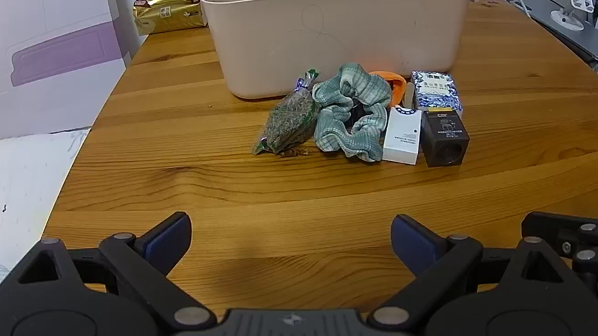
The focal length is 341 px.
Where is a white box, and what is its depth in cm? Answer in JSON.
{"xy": [402, 135], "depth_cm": 29.3}
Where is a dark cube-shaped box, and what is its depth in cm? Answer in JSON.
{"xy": [445, 137], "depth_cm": 26.2}
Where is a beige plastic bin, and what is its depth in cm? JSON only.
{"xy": [338, 31], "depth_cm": 31.3}
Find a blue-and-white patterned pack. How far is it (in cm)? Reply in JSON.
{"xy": [435, 90], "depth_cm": 32.7}
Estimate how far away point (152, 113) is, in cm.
38.2
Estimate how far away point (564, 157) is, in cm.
27.0
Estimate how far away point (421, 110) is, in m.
0.316
